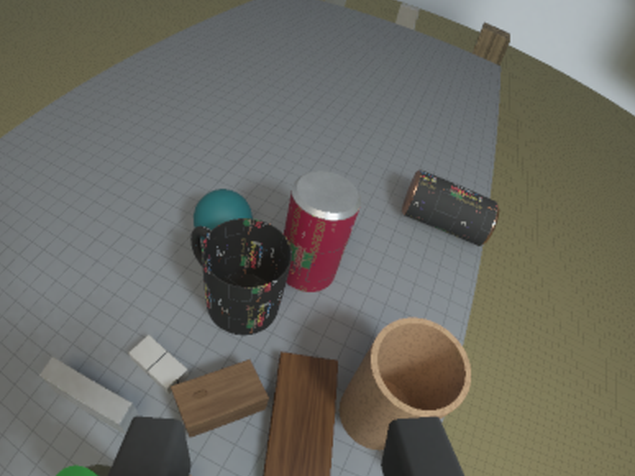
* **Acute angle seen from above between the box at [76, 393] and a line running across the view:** 19 degrees
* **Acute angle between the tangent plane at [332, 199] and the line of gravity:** 90 degrees
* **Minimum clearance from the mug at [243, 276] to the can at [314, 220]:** 1.2 centimeters
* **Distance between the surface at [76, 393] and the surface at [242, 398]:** 14.3 centimeters
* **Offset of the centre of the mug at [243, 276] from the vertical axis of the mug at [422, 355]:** 17.8 centimeters
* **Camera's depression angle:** 47 degrees
